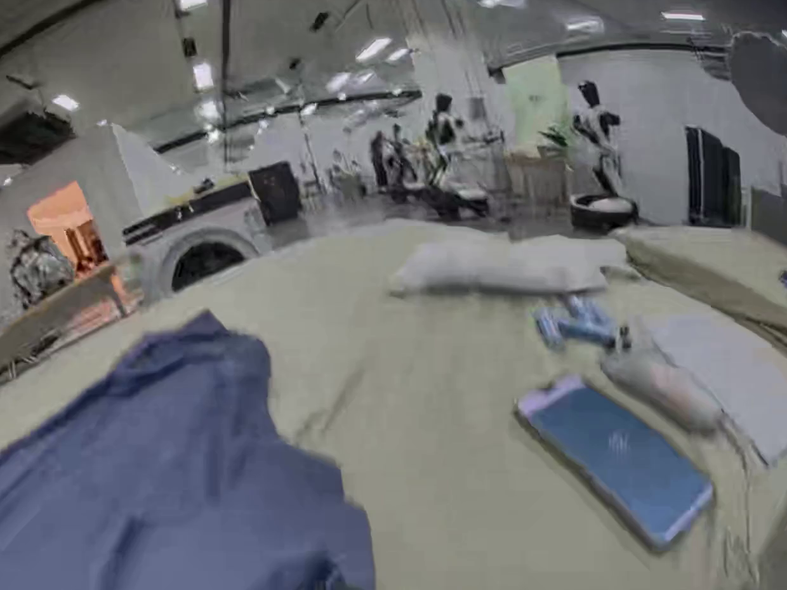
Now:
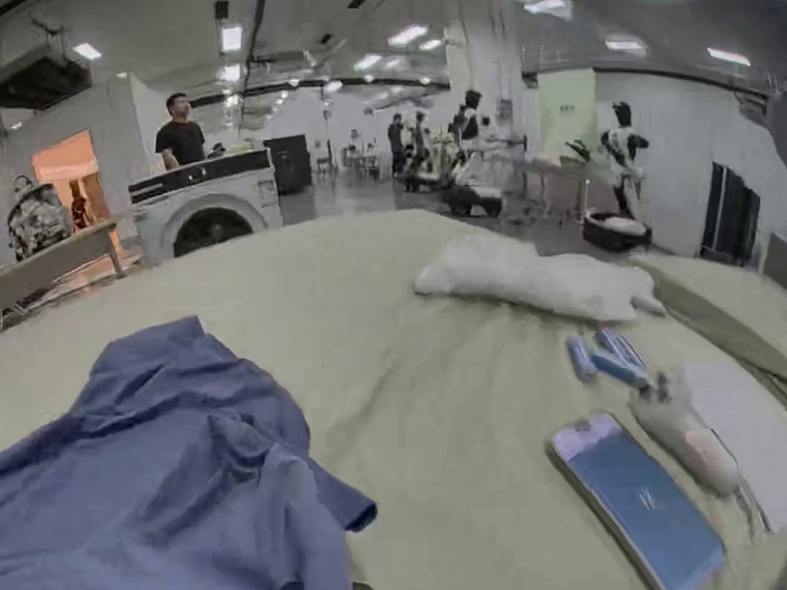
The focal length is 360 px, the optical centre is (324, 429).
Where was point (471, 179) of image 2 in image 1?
[456, 183]
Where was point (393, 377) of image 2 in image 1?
[369, 370]
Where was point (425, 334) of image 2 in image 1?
[399, 329]
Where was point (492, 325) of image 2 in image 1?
[463, 312]
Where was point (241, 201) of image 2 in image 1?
[231, 232]
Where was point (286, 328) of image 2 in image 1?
[273, 342]
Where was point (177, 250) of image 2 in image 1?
[175, 286]
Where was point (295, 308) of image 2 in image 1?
[281, 324]
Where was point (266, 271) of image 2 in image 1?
[255, 294]
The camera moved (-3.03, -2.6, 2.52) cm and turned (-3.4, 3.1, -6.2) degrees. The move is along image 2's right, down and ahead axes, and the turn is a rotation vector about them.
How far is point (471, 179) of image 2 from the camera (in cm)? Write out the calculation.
Match in image 1: (456, 183)
Lens distortion: too large to triangulate
Depth ≈ 304.0 cm
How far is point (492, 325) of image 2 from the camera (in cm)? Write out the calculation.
Match in image 1: (463, 312)
Lens distortion: too large to triangulate
Depth ≈ 36.4 cm
